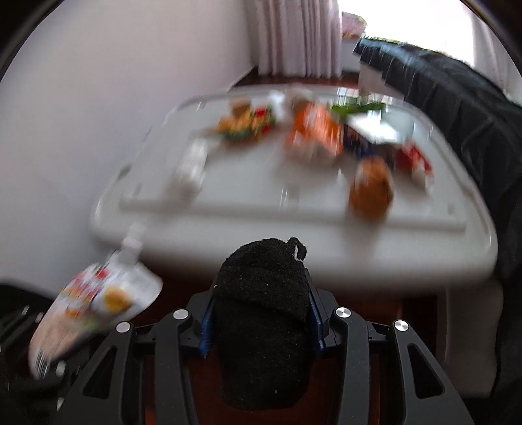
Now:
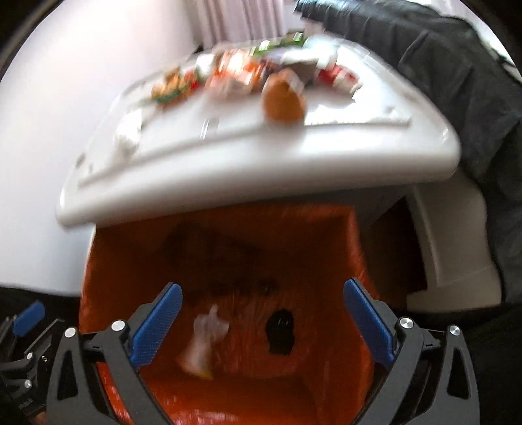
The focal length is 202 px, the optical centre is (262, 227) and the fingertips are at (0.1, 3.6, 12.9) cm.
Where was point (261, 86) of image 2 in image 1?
[341, 158]
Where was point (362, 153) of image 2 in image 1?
[428, 266]
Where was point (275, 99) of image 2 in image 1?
[368, 194]
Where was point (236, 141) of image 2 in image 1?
[319, 227]
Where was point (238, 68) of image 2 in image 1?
[322, 130]
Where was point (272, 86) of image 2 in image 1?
[370, 178]
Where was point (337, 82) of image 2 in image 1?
[415, 172]
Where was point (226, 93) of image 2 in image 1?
[310, 159]
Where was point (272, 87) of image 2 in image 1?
[370, 179]
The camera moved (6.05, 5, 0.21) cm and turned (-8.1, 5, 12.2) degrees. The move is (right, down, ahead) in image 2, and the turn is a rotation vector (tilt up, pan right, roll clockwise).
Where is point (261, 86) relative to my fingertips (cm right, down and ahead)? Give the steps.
In image 1: (341, 158)
Lens distortion: too large to triangulate
Depth by eye ≈ 23.6 cm
Right of the camera ≈ -0.2 cm
Down from the camera ≈ -20.1 cm
From the fingertips = (right, down, depth) − fingertips = (-0.2, -20.1, 23.6) − (0.1, 3.6, 12.9) = (-0.3, -23.7, 10.7) cm
If I closed now, would that point be between the fingertips? no
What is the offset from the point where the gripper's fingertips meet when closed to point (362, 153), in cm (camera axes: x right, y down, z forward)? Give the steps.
In image 1: (428, 266)
Lens distortion: too large to triangulate
Depth by eye ≈ 15.6 cm
Right of the camera ≈ 8.9 cm
Down from the camera ≈ -6.6 cm
From the fingertips = (right, down, depth) − fingertips = (8.9, -6.6, 15.6) − (0.1, 3.6, 12.9) = (8.8, -10.2, 2.7) cm
If I closed now, would that point be between the fingertips? no
